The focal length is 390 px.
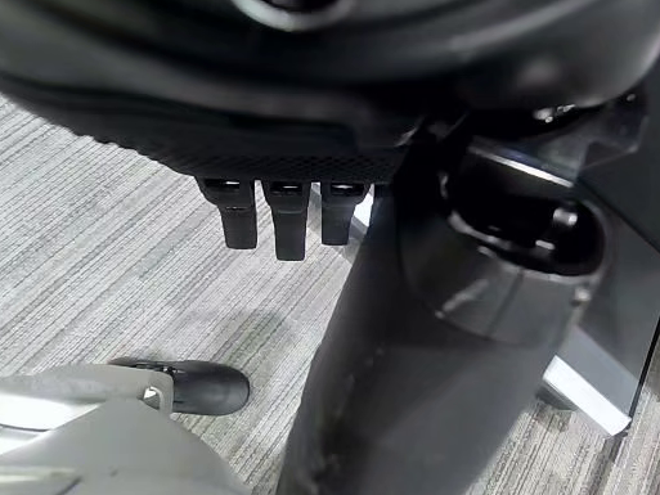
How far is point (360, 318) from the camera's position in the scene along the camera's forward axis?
75mm

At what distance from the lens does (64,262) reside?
583 millimetres

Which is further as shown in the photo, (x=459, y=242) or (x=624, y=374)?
(x=624, y=374)

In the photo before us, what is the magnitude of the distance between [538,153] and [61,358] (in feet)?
2.17

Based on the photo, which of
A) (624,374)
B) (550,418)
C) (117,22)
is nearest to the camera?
(117,22)

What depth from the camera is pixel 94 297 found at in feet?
1.91

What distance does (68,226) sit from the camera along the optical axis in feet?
1.96

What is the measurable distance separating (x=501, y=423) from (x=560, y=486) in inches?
32.90

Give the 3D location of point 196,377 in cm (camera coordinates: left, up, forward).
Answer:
(18.4, -17.8, 53.3)

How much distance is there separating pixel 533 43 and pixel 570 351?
645mm

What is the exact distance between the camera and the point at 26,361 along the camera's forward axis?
0.54 metres

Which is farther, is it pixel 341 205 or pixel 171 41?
pixel 341 205

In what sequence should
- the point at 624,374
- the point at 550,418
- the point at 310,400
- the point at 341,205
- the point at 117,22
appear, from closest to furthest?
1. the point at 117,22
2. the point at 310,400
3. the point at 341,205
4. the point at 624,374
5. the point at 550,418

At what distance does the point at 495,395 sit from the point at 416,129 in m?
0.05

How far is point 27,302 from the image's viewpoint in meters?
0.56

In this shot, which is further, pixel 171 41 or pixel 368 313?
pixel 368 313

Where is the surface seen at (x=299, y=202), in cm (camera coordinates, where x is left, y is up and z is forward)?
(1.1, 1.7, 14.3)

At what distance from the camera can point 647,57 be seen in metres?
0.06

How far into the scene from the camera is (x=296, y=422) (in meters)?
0.10

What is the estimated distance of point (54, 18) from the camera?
4.8 centimetres

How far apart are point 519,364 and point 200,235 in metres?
0.63

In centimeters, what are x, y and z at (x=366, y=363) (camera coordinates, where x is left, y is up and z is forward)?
(-0.7, -2.2, 7.3)

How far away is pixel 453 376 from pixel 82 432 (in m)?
0.18
